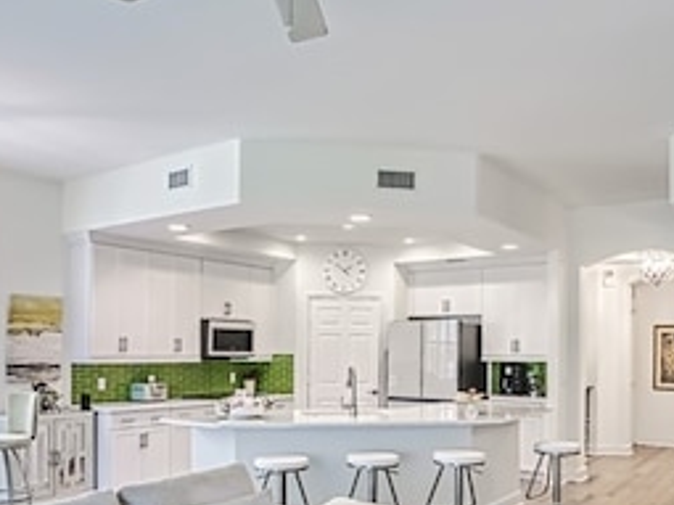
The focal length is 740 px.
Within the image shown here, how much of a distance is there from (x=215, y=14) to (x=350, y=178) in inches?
87.3

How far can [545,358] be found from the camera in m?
7.72

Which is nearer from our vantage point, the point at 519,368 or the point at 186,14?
the point at 186,14

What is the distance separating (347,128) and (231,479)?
8.64 ft

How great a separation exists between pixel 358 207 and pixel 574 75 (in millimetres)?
1958

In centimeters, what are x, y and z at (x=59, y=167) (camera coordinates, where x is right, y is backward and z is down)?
(-235, -643, -68)

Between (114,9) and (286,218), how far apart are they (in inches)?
107

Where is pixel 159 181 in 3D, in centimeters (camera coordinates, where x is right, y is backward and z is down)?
(-144, -612, -54)

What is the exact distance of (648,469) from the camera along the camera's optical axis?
8.13m

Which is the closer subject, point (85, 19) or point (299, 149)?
point (85, 19)

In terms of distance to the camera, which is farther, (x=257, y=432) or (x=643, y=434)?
(x=643, y=434)

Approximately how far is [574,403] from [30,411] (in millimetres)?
5164

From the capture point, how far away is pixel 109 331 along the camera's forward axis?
6880 mm

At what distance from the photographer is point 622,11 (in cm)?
338

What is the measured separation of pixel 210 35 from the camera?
12.2 feet

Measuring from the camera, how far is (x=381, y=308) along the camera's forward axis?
27.9ft

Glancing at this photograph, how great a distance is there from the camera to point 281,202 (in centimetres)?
547

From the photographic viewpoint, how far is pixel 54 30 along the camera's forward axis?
369 cm

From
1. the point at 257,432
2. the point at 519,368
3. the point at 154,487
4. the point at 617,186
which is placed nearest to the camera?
the point at 154,487

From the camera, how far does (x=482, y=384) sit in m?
8.20

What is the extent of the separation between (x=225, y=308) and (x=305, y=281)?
1.05 m

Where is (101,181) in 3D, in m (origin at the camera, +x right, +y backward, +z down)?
(-2.07, -6.65, -0.59)

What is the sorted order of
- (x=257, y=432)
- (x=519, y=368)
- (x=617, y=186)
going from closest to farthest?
(x=257, y=432) → (x=617, y=186) → (x=519, y=368)
